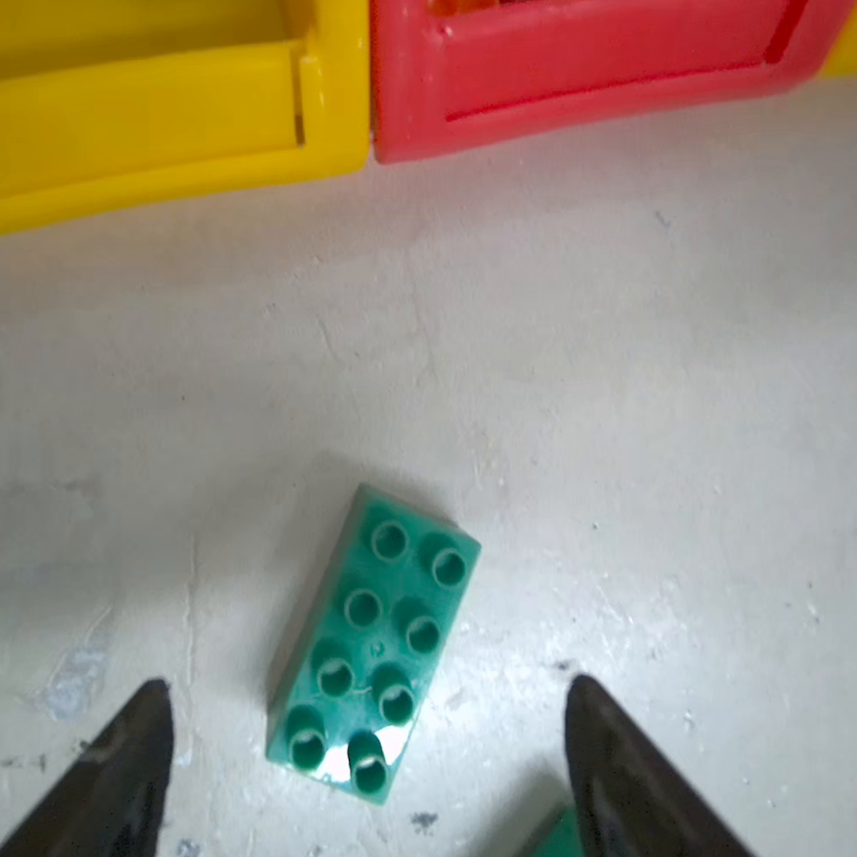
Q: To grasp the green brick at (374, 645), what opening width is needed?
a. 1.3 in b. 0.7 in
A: a
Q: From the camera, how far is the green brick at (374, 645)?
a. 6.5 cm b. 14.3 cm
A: b
